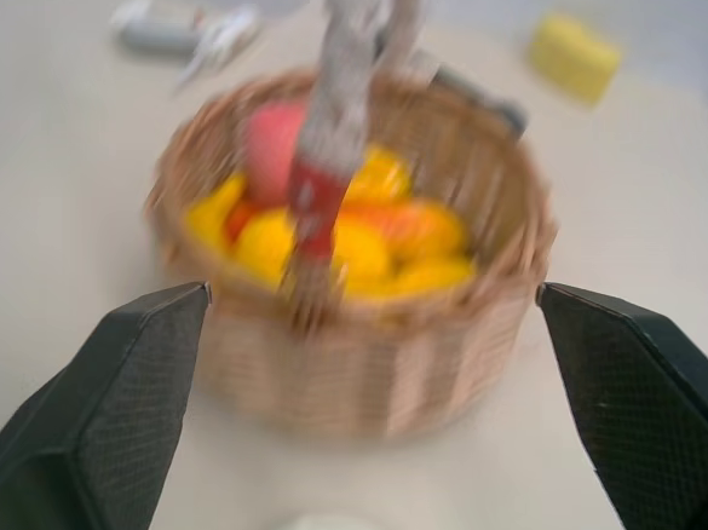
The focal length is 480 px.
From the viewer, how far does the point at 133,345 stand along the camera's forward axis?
6.7 cm

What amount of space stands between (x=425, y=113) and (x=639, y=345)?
0.25 metres

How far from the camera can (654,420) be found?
0.07 meters

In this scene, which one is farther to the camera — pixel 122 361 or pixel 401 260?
pixel 401 260

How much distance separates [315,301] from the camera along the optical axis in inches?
6.27

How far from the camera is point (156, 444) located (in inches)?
2.89

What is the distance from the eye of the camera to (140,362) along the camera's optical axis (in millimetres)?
68

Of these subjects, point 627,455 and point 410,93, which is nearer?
point 627,455

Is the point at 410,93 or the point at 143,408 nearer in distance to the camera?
the point at 143,408

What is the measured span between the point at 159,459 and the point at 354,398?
0.14 m

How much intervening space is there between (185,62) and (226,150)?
24.7cm

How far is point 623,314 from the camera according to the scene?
2.97 inches

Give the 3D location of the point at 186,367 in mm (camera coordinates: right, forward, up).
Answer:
(-32, 89, -19)

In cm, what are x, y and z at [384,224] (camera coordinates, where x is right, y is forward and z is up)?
(1.7, 27.5, 2.3)

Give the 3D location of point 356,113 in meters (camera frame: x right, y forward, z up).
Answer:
(0.001, 0.126, 0.040)

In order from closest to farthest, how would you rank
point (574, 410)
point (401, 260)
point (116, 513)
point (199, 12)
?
point (116, 513) → point (574, 410) → point (401, 260) → point (199, 12)

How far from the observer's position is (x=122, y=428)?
62 millimetres

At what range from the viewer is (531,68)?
0.55 meters

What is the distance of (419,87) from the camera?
0.962ft

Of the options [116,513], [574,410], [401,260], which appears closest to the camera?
[116,513]

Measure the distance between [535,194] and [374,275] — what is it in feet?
0.30

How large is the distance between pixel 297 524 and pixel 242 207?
0.17 m

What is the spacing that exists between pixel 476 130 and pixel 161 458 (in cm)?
25.7
